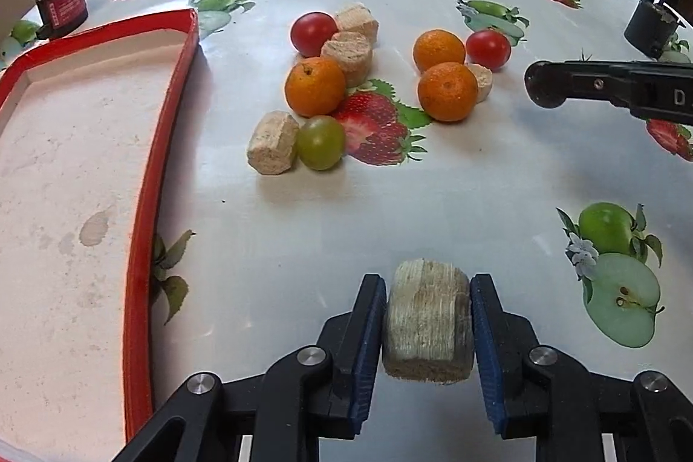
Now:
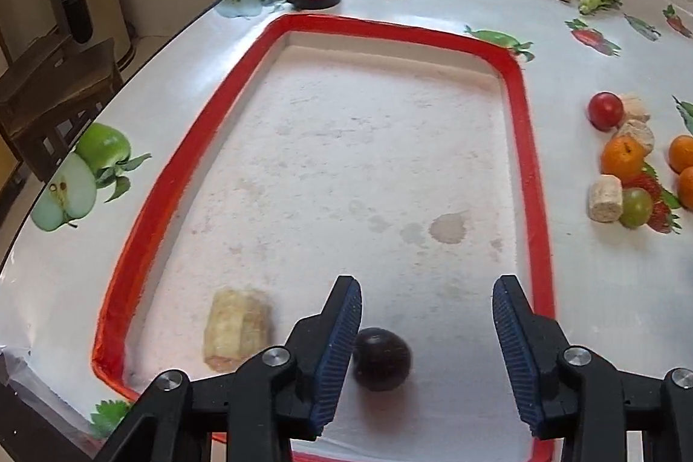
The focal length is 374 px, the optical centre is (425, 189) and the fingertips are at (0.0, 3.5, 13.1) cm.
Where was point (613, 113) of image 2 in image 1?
[319, 34]
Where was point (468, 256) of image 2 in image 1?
[105, 256]
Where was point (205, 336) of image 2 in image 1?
out of view
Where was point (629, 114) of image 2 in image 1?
[342, 29]
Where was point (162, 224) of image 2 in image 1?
out of view
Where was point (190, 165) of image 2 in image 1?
out of view
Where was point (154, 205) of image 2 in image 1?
out of view
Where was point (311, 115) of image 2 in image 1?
[22, 149]
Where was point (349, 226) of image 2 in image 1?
[27, 249]
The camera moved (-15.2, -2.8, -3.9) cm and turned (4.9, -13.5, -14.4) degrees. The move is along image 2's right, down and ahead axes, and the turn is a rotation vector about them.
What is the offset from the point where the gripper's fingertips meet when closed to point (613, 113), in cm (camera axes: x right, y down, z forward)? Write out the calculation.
In image 1: (319, 34)
Lens distortion: too large to triangulate
Depth by eye ≈ 28.4 cm
Right of the camera ≈ 16.0 cm
Down from the camera ≈ -6.4 cm
Offset = (right, down, depth) − fingertips = (16.0, -6.4, 28.4) − (0.0, 3.5, 13.1) = (16.0, -9.9, 15.3) cm
Between the fingers? no
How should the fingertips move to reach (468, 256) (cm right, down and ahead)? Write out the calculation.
In image 1: (105, 256)
Lens distortion: too large to triangulate
Depth by eye ≈ 20.2 cm
Right of the camera = (x − centre x) × depth / focal length = (468 − 425) × 20.2 / 374 = 2.3 cm
Down from the camera = (y − centre y) × depth / focal length = (256 − 189) × 20.2 / 374 = 3.6 cm
Offset = (right, down, depth) − fingertips = (2.3, 3.6, 20.2) − (0.0, 3.5, 13.1) = (2.3, 0.1, 7.1) cm
Between the fingers? no
